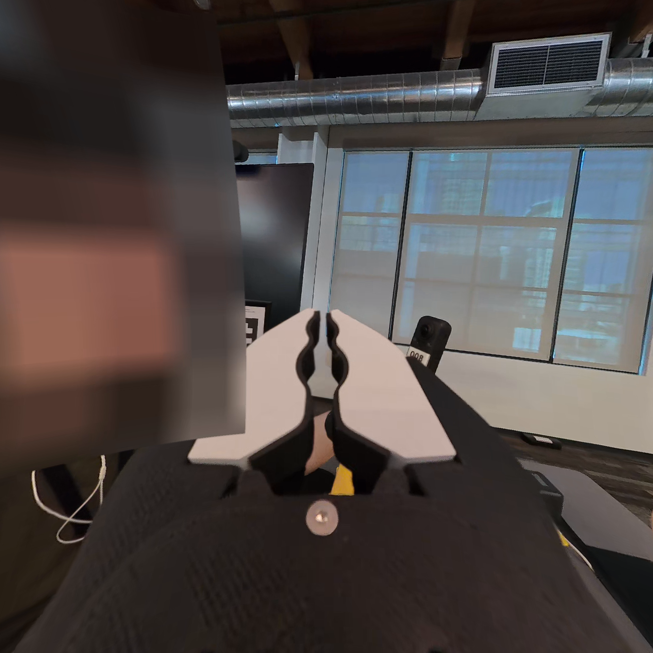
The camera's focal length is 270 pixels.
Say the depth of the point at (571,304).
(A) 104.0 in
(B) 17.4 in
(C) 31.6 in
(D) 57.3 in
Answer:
(A)
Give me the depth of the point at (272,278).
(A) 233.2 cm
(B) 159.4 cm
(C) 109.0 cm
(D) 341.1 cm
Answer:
(B)
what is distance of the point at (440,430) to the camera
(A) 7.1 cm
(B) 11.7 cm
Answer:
(A)
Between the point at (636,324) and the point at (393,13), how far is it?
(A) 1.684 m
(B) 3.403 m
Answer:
(B)
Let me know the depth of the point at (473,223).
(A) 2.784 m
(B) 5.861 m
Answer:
(A)
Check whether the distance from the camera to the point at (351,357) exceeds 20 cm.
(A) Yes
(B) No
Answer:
(B)
